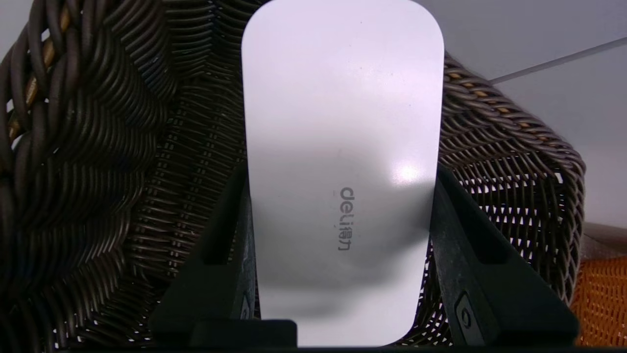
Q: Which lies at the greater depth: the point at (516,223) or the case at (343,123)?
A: point at (516,223)
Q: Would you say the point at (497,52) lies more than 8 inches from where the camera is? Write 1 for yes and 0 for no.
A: 0
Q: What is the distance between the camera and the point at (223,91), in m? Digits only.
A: 0.202
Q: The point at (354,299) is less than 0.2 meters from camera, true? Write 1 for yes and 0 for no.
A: 1
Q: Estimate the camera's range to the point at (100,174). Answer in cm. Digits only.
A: 13.9
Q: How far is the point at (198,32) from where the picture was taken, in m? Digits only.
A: 0.158
